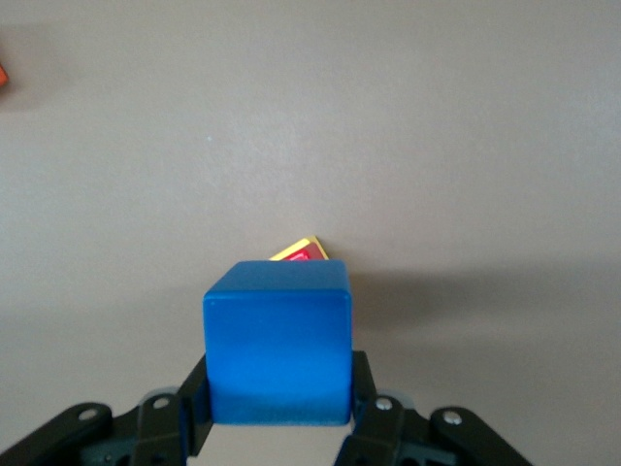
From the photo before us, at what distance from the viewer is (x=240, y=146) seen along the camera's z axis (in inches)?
10.85

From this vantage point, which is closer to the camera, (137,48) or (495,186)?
(495,186)

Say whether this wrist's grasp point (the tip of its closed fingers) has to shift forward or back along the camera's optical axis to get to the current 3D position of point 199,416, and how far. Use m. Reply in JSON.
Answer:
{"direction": "back", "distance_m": 0.040}

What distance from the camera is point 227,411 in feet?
0.404

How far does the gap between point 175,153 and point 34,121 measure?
0.391ft

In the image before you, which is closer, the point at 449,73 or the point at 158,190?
the point at 449,73

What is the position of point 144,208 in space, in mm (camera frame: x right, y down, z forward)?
(-129, -20, 286)

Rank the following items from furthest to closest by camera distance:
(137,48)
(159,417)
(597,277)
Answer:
(137,48)
(597,277)
(159,417)

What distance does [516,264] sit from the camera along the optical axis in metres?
0.260

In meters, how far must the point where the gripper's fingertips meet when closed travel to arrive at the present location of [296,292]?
0.062

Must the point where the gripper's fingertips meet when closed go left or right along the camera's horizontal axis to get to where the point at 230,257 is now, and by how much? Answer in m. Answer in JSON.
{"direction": "left", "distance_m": 0.051}

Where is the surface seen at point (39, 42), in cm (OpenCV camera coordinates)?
(-21.2, -14.9, 28.9)

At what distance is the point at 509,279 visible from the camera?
26.1 centimetres

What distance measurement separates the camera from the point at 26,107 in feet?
0.960

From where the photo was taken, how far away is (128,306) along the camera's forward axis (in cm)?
29.1

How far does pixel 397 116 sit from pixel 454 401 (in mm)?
208

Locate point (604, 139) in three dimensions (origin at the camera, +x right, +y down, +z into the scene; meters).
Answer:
(0.196, -0.064, 0.250)

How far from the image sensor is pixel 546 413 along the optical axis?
262 millimetres

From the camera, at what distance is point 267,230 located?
0.276 m

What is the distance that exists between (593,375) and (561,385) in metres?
0.022

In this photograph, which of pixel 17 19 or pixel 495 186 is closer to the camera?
pixel 495 186

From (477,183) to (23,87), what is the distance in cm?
35.2

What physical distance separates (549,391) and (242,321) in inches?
9.86

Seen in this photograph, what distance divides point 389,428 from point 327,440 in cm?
20.3

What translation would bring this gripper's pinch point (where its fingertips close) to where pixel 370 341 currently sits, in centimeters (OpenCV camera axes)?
(5.2, 1.8, 10.9)

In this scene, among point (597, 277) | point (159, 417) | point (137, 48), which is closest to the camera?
point (159, 417)

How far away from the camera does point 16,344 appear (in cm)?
30.3
